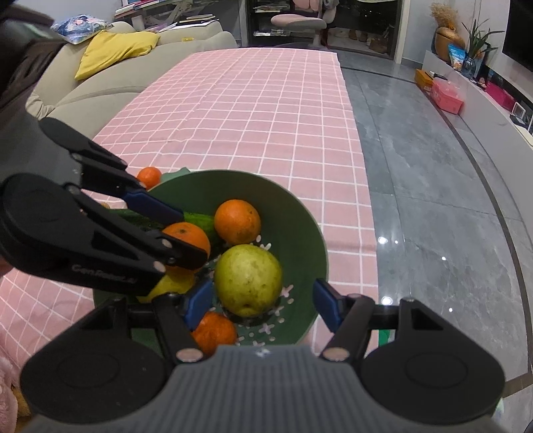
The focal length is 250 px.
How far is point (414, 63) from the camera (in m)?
1.99
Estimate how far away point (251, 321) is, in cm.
22.9
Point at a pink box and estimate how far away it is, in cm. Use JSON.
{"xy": [446, 97], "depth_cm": 130.5}
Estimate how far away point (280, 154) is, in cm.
38.6
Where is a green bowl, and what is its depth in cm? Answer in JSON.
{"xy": [291, 230], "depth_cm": 22.9}
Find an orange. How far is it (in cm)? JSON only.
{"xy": [237, 221], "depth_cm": 23.2}
